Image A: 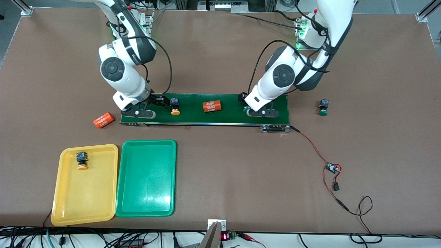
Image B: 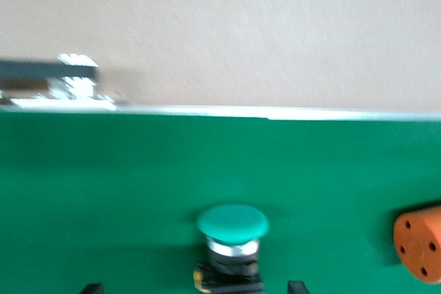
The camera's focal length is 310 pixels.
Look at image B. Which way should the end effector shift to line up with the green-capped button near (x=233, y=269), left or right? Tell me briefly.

For alignment with the green-capped button near (x=233, y=269), the direction of travel is right.

